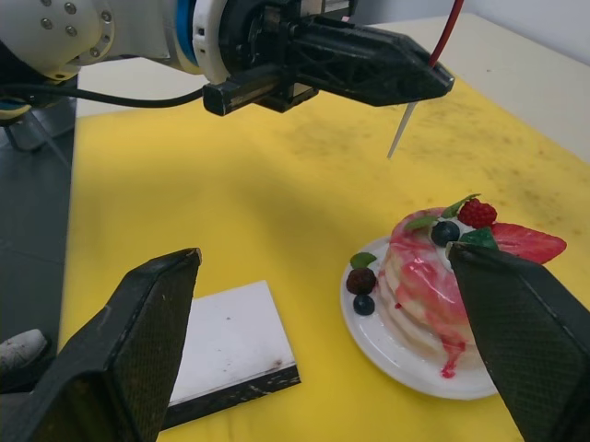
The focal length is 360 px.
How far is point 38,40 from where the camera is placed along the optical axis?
0.19m

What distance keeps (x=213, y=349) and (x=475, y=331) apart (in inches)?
6.62

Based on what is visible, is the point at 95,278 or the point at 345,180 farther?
the point at 345,180

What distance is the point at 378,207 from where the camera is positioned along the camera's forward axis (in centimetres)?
31.5

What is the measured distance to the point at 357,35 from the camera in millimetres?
154

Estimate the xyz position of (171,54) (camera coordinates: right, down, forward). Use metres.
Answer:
(-0.072, -0.095, 0.205)

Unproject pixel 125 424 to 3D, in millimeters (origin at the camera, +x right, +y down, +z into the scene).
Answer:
(-29, 35, 61)

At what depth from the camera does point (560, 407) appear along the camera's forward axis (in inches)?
2.40

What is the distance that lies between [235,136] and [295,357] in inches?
9.84

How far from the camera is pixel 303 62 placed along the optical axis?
0.562 ft

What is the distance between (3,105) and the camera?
0.706 feet

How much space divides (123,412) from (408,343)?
18.2 centimetres

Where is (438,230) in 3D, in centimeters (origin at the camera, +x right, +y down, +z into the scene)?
(7.5, 0.6, 19.1)

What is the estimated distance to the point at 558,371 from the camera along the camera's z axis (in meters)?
0.06

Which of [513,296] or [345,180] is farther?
[345,180]

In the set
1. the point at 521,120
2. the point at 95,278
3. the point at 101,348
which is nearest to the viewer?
the point at 101,348

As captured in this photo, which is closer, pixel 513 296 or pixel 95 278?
pixel 513 296

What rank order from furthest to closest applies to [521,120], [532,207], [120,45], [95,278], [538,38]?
[538,38]
[521,120]
[532,207]
[95,278]
[120,45]

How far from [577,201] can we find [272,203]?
28.0 centimetres

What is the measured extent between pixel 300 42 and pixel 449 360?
184 millimetres

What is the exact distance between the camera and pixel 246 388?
20.4 cm

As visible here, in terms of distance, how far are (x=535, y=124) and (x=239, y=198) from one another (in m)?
0.38

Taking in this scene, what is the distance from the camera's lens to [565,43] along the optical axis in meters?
0.60
